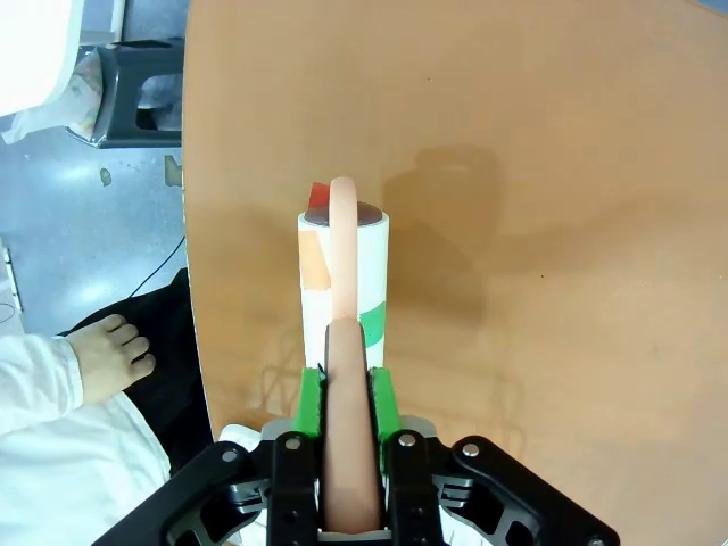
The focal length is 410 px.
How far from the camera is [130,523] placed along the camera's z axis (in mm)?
69

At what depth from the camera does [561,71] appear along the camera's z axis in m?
0.185

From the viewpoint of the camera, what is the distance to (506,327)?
25.1cm

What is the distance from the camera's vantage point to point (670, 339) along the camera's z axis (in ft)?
0.693

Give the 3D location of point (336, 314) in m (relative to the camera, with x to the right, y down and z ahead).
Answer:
(-0.011, 0.013, 0.157)

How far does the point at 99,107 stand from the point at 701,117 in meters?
1.139

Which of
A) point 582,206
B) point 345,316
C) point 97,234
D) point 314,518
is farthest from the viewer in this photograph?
point 97,234

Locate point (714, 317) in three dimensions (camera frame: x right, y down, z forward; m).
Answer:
(0.225, 0.023, 0.194)

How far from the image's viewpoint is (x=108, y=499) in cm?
44.7

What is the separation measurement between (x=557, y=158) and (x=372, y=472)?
0.189m

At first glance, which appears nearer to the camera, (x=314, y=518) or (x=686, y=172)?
(x=314, y=518)

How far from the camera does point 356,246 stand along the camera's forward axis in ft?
0.524

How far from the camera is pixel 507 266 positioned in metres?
0.237

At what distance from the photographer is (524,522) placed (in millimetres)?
80

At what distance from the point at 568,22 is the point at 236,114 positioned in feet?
0.728

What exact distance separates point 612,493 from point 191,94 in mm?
462

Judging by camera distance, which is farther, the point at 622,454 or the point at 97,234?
the point at 97,234
